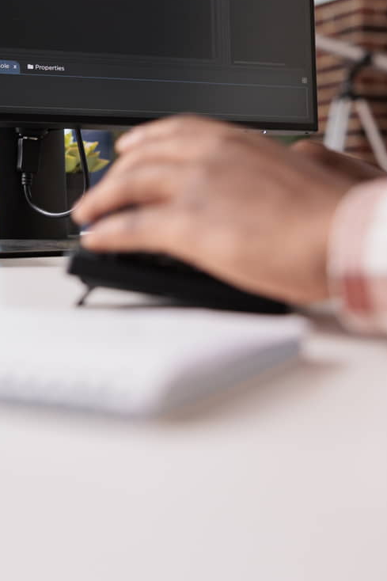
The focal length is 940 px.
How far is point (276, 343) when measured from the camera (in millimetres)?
379

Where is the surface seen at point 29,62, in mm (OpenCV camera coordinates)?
(-155, -214, 865)

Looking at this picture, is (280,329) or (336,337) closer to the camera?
(280,329)

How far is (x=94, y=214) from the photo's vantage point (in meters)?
0.49

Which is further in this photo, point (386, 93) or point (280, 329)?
point (386, 93)

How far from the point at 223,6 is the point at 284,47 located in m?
0.08

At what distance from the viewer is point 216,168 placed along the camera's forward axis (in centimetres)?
44

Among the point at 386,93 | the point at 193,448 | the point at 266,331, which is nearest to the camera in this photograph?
the point at 193,448

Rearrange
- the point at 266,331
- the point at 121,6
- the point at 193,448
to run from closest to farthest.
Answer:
the point at 193,448 → the point at 266,331 → the point at 121,6

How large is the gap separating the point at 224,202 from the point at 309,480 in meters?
0.19

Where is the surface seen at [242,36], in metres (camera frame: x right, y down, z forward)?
(0.05, -0.26, 0.96)

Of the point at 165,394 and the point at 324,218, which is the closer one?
the point at 165,394

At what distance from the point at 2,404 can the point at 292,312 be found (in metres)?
0.25

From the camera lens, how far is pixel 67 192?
993 millimetres

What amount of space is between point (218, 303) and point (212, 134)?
0.09 meters

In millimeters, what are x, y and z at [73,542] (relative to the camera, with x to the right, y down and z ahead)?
(-29, 61, 232)

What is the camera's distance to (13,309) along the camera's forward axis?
461 millimetres

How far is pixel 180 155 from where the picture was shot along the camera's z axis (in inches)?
18.3

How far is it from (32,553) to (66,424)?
0.07 m

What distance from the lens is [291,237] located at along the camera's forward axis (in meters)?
0.42

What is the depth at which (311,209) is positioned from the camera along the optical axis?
42 centimetres

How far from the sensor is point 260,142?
0.48 m

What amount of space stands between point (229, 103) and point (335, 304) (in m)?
0.54
